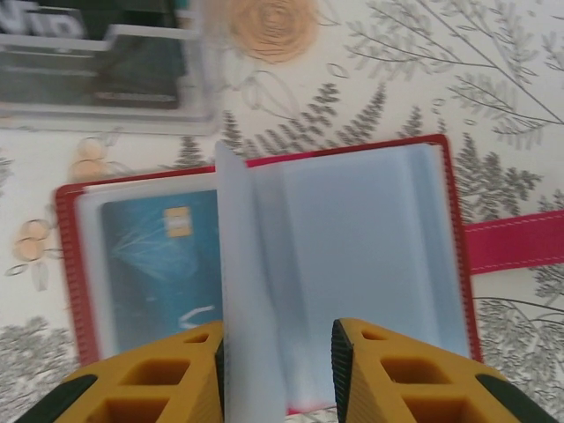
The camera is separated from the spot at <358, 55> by 5.9 in.
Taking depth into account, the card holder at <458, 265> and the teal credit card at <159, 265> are 4.9 in apart.
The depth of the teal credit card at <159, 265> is 5.2 in.
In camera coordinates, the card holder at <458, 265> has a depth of 5.9 in.
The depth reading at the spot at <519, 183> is 6.1 in.
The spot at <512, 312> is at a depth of 6.0 in.
